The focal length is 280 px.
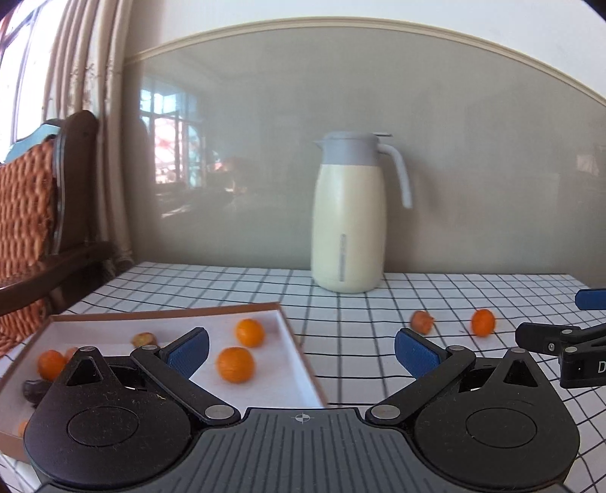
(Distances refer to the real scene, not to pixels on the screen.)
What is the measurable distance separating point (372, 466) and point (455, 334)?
37.7 centimetres

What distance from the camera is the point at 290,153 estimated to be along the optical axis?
568 mm

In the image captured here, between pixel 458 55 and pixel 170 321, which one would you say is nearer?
pixel 170 321

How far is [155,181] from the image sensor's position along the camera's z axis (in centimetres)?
61.5

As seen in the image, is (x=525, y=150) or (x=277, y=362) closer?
(x=277, y=362)

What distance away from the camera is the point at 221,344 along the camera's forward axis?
333mm

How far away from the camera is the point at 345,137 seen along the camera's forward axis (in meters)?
0.42

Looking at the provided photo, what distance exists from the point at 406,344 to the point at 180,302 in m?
0.41

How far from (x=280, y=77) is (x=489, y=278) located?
0.64 meters

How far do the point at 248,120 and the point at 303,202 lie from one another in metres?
0.22

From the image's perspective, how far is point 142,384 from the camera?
0.260 feet

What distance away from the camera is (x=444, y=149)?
0.52 metres

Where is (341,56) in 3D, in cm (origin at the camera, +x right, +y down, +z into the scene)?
(8.2, -44.1, 48.6)

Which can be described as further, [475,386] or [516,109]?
[516,109]

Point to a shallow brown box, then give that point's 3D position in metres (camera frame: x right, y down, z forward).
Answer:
(287, 334), at (-0.017, 0.077, 0.297)

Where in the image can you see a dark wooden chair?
(46, 212)

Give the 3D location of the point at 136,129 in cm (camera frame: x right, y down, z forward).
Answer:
(-42.8, -34.0, 57.7)

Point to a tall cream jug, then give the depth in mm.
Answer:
(349, 216), 449 mm

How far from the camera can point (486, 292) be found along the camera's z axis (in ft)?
1.55

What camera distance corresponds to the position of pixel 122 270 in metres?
0.65
